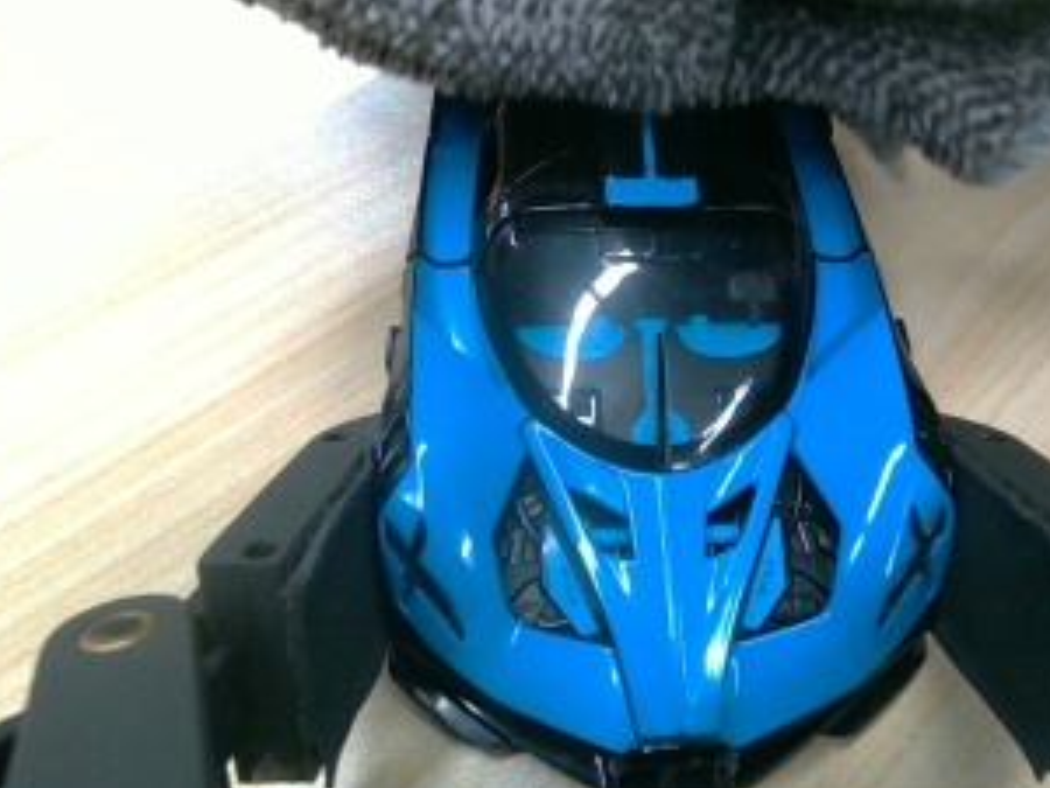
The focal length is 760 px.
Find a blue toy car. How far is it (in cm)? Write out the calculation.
Location: (666, 513)
Edges: (379, 441), (950, 459)
Apparent span = √((950 - 379)² + (459 - 441)²) = 571 px
Physical span ≈ 6.0 cm
Distance = focal length × physical span / apparent span = 760 × 6.0 / 571 = 8.0 cm
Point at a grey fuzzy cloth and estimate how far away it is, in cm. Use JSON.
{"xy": [960, 75], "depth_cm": 8.6}
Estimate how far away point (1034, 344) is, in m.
0.124
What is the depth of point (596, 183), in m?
0.089
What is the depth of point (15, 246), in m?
0.134
